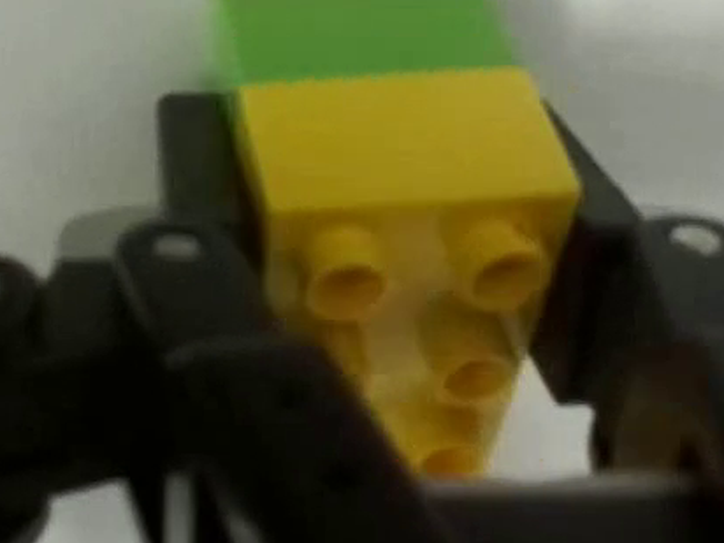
Q: If I'm looking through this camera, how far away is the point at (32,202)?
A: 175mm
Q: Depth to the point at (635,173), please.
A: 207mm
Q: What's the camera depth reading for the point at (538,136)?
A: 147mm
Q: What's the z-distance of the point at (13,2) from the camera?
A: 154mm
